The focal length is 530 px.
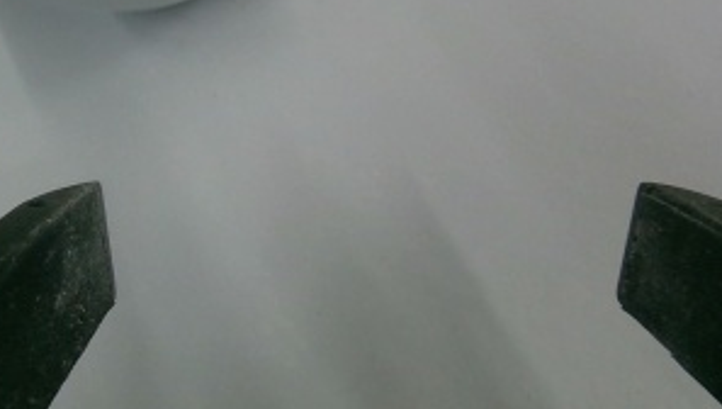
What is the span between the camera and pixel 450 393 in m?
0.14

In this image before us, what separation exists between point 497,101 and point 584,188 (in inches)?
1.40

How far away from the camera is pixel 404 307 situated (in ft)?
0.48

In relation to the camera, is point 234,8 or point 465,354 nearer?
point 465,354

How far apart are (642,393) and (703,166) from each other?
67 mm

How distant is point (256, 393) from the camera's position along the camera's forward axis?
0.451ft

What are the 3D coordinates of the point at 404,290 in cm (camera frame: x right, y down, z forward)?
(1.2, 2.3, 14.6)

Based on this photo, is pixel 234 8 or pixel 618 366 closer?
pixel 618 366

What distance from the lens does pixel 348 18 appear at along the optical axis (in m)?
0.17

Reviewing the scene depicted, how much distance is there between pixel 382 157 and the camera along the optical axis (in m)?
0.15

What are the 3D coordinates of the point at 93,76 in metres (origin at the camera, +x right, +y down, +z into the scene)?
(-0.083, -0.040, 0.157)

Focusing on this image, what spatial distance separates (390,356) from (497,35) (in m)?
0.10

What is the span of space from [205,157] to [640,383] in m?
0.13

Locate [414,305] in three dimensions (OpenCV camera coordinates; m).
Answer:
(0.014, 0.027, 0.145)

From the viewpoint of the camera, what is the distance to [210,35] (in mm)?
162

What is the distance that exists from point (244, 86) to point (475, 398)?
0.11 meters

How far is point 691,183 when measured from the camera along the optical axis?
15.9 centimetres

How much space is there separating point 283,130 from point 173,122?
0.109ft

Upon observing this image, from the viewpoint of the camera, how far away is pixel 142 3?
0.460 feet

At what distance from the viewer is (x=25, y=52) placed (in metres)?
0.16
